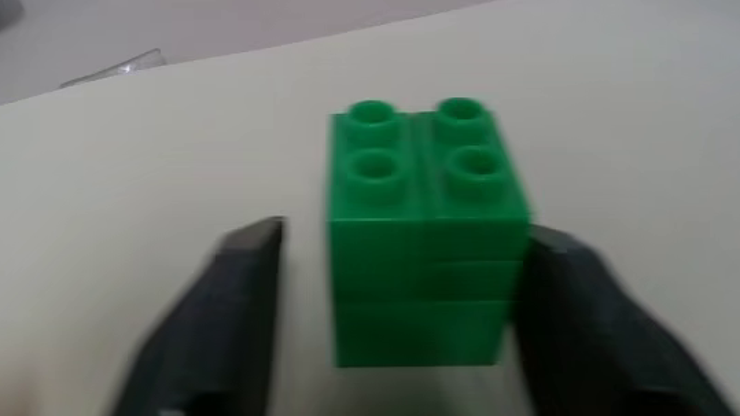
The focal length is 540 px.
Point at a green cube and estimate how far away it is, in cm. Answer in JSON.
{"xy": [424, 236], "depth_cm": 7.9}
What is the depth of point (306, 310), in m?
0.104
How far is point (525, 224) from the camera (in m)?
0.079
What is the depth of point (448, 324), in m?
0.088
